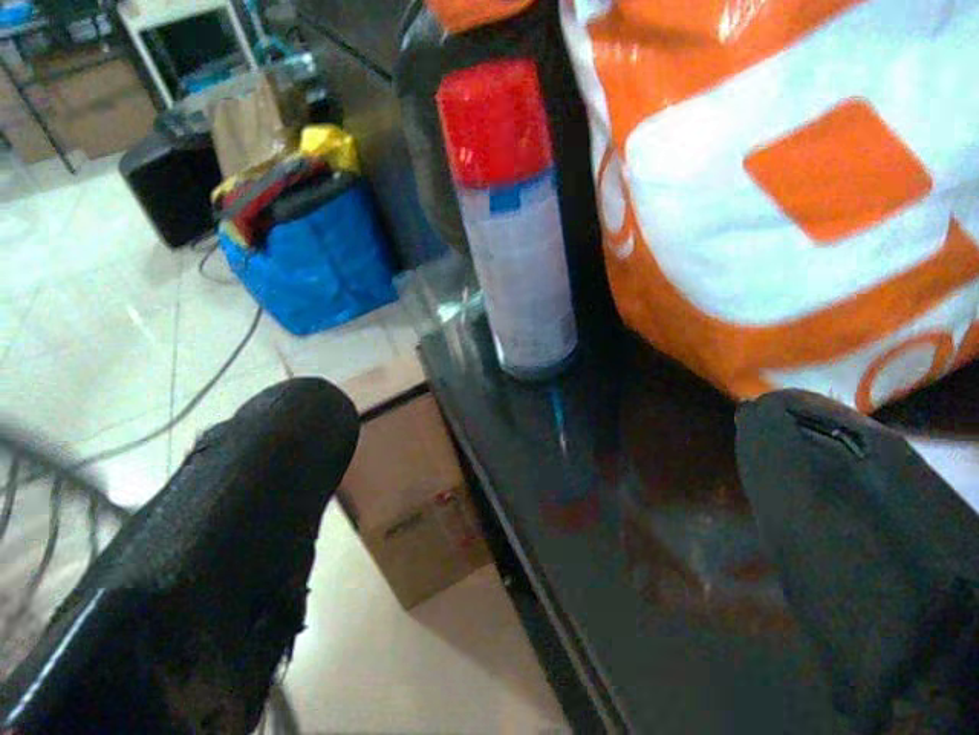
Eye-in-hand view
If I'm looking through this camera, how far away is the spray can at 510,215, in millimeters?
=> 353
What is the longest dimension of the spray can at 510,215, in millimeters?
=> 195
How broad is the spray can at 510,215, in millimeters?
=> 57
